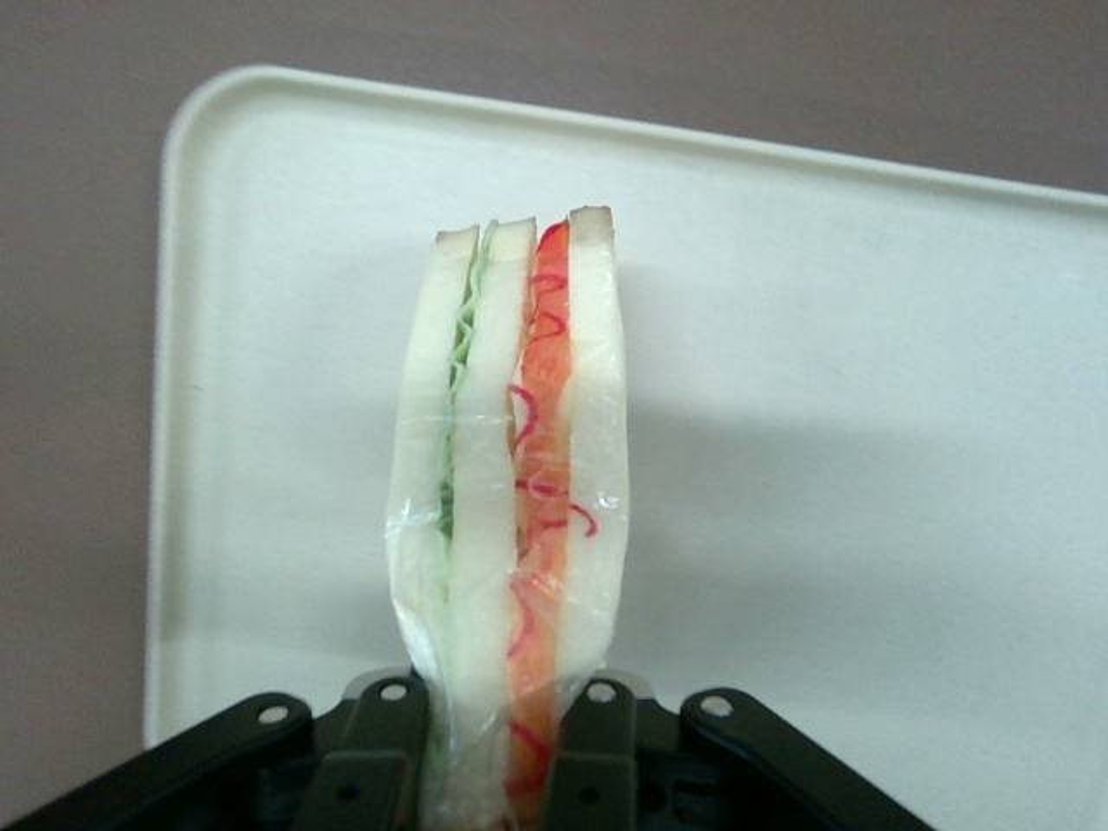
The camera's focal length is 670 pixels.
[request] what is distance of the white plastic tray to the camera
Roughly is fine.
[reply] 23 cm
